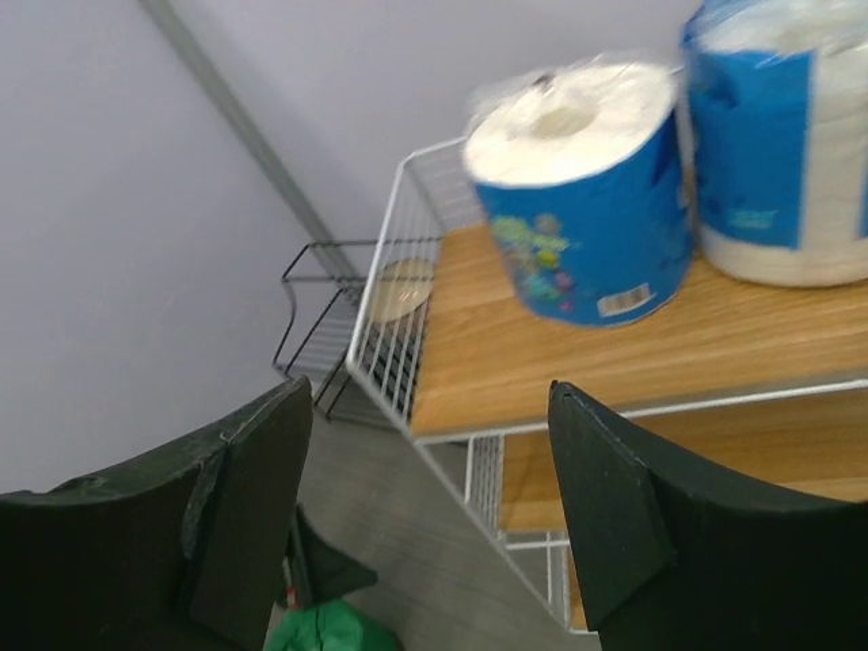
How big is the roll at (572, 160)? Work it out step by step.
Actual size ≈ 13.3 cm
Edge pixels: (564, 67), (588, 324)
Size in the image = √((588 - 564)² + (324 - 67)²) = 258 px
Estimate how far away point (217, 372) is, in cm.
90.4
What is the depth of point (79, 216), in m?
0.717
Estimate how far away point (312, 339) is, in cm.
105.9
